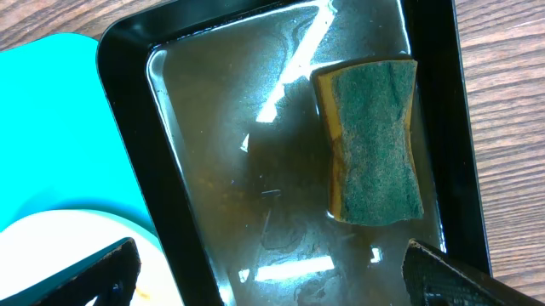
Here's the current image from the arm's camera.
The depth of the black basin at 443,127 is 15.9cm.
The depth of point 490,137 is 17.7cm.
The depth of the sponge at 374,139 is 15.7cm.
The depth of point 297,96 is 18.4cm.
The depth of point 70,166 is 21.7cm.
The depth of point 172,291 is 22.4cm.
